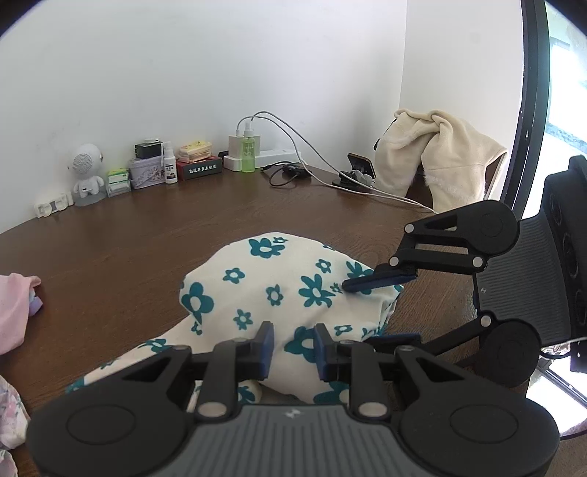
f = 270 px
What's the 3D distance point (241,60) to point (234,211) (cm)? 49.9 centimeters
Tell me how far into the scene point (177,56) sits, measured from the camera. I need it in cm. 47.1 centimeters
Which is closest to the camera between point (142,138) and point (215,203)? Point (215,203)
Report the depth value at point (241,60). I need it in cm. 58.1 centimeters
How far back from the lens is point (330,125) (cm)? 91.0 centimeters
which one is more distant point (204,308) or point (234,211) Point (234,211)
